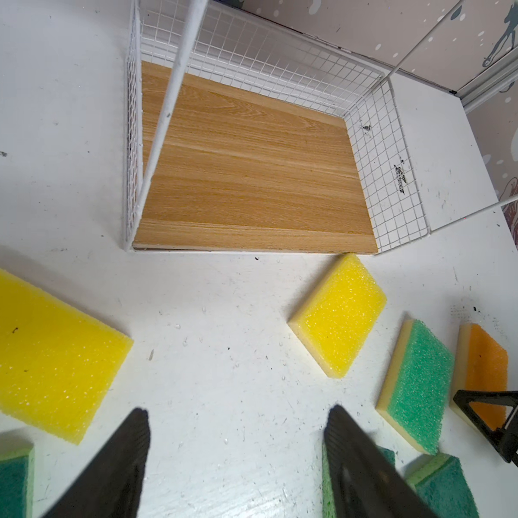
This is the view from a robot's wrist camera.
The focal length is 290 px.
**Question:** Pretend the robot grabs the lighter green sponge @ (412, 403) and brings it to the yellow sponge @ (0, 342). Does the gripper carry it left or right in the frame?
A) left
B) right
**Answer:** A) left

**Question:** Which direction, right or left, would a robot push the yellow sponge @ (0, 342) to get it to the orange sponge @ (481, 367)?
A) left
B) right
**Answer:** B) right

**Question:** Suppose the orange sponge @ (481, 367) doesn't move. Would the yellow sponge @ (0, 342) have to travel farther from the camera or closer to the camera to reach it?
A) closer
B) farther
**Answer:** B) farther

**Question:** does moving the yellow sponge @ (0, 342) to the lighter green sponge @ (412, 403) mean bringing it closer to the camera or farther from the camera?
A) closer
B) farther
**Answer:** B) farther

